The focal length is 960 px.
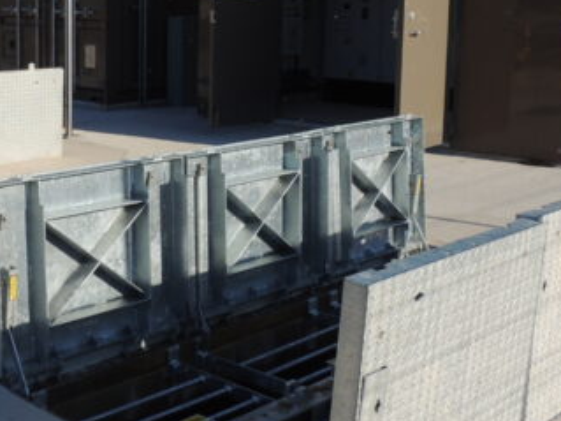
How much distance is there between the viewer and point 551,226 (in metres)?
4.54

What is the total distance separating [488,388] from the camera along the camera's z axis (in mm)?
4244

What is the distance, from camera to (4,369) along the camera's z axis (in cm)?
472

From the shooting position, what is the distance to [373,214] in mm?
7084

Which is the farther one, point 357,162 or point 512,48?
point 512,48

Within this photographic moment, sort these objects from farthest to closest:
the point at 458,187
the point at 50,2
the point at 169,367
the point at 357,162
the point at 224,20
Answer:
the point at 50,2, the point at 224,20, the point at 458,187, the point at 357,162, the point at 169,367

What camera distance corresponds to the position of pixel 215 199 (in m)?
5.59

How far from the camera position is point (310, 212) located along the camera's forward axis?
21.1 feet

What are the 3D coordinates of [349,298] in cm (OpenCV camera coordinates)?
(23, 30, 346)

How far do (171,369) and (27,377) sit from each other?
37.0 inches

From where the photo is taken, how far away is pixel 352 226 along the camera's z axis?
6761 millimetres

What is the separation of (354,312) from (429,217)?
17.1ft

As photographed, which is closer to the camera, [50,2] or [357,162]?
[357,162]

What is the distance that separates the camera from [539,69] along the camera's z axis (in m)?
11.2

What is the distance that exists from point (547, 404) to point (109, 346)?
2157mm

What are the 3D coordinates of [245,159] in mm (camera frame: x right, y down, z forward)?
(-214, -309, 5816)

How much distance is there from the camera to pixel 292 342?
605cm

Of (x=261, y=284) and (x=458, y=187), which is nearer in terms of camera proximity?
(x=261, y=284)

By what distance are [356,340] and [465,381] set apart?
2.64ft

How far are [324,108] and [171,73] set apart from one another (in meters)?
2.47

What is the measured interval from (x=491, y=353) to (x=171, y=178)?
2.00 metres

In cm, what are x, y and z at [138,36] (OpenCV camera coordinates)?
(-224, -274, 1484)

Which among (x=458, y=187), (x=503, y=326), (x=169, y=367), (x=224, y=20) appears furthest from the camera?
(x=224, y=20)
